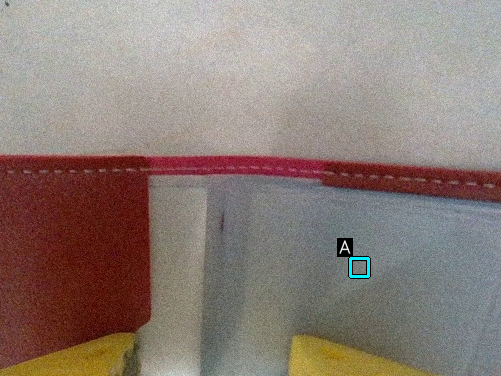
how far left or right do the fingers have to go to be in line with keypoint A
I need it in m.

right by 0.035 metres

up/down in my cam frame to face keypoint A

up

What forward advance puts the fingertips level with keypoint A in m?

roughly 0.005 metres

